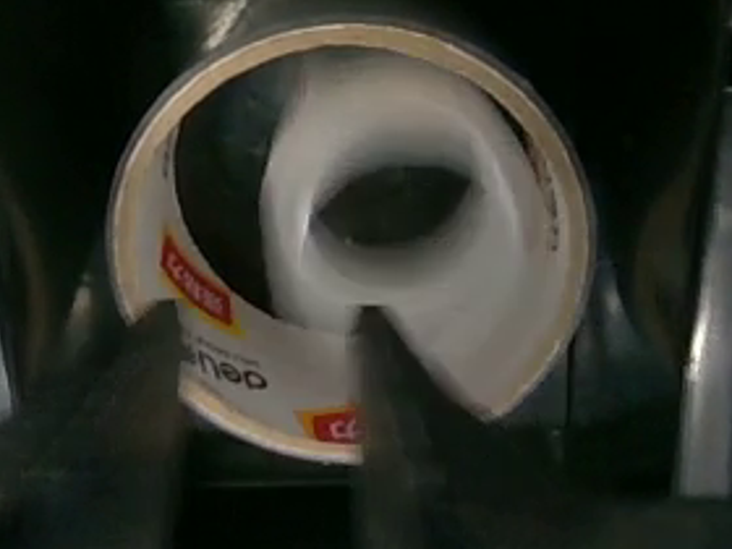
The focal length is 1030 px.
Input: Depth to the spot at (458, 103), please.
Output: roughly 195 millimeters
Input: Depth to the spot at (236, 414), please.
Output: roughly 196 millimeters
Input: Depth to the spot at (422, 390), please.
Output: roughly 109 millimeters
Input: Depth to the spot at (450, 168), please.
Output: roughly 215 millimeters
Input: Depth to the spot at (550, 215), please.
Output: roughly 188 millimeters
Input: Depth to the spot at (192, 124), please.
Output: roughly 215 millimeters
